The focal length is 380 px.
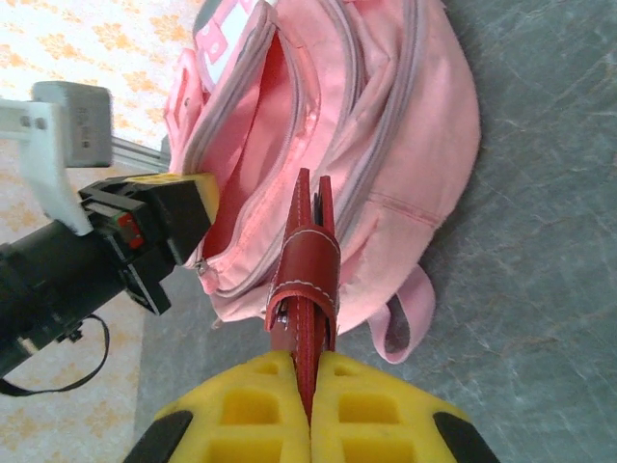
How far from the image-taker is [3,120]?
191 mm

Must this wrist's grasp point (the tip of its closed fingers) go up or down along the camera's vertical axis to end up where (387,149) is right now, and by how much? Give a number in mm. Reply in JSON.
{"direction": "up", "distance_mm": 83}

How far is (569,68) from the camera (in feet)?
0.704

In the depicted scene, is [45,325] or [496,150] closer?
[45,325]

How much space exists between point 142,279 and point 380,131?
0.161 m

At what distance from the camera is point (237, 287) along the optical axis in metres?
0.309

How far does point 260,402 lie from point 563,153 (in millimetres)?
217

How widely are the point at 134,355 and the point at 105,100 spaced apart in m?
0.672

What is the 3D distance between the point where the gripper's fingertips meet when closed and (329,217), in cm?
4.8

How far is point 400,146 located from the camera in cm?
22.7

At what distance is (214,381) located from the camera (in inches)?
2.92

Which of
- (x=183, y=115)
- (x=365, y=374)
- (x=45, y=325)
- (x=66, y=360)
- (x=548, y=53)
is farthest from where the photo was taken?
(x=66, y=360)

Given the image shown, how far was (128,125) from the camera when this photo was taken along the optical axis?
0.783 m

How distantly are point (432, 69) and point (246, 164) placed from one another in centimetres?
14.2

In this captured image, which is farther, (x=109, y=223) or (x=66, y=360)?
(x=66, y=360)

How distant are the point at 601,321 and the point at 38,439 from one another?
791 mm

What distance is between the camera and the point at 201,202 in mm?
257

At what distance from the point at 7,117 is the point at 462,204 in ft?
0.873

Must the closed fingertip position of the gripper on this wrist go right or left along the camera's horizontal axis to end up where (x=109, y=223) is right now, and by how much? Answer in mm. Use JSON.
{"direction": "left", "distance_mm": 112}

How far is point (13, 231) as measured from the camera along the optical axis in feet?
2.213

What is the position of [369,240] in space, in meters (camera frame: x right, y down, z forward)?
(0.035, 0.008, 0.232)

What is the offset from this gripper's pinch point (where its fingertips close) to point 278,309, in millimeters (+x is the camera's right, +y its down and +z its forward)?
(-9, -14, 6)

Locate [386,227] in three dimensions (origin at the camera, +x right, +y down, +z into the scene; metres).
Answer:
(0.045, -0.001, 0.230)

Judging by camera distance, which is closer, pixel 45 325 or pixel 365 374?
pixel 365 374

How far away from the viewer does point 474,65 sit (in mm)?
263

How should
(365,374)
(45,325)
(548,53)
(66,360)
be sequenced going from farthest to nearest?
(66,360), (548,53), (45,325), (365,374)

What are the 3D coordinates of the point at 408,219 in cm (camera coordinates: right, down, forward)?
(5.9, -0.6, 23.4)
